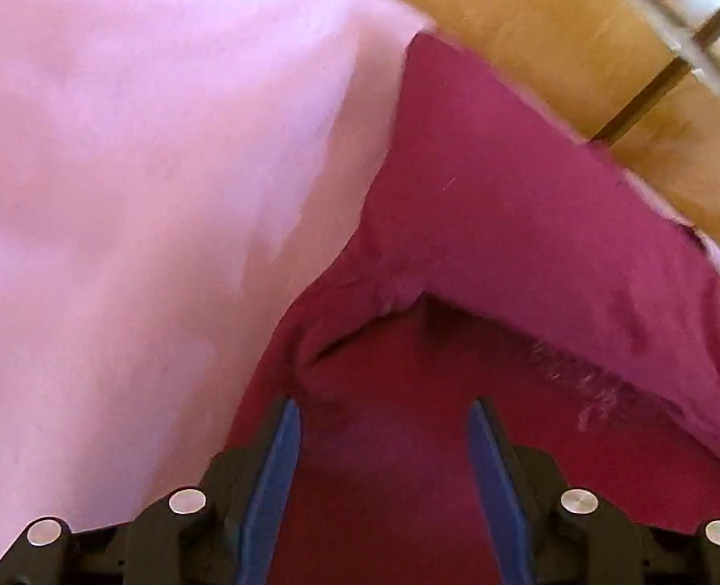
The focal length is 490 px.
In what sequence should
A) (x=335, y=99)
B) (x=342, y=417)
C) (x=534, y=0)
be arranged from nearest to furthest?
(x=342, y=417)
(x=335, y=99)
(x=534, y=0)

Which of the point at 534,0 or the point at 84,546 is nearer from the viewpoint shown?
the point at 84,546

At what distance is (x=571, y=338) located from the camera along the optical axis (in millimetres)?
185

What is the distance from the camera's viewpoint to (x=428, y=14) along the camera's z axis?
384 mm

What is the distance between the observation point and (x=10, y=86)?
162 mm

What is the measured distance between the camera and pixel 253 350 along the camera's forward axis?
0.530 feet

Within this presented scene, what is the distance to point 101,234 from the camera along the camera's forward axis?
154mm

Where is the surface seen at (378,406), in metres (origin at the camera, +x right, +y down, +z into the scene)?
(0.005, 0.036, 0.152)

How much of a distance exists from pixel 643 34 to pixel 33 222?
0.454m

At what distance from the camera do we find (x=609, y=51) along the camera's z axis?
35.8 cm

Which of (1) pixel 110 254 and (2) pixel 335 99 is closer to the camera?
(1) pixel 110 254

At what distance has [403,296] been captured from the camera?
162 mm

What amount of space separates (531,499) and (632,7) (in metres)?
0.421

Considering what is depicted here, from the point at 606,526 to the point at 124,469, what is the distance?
0.402 ft

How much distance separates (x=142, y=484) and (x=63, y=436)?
0.088 ft

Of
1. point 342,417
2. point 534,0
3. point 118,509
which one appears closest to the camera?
point 118,509

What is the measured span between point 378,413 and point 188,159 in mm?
124

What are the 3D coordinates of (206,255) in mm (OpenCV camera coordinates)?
(-55, -13, 170)

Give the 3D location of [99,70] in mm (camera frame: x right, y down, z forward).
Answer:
(-122, -101, 188)

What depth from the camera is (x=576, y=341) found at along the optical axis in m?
0.186

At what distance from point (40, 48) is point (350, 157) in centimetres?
16.7

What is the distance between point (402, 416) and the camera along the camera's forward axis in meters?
0.154

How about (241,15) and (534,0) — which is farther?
(534,0)
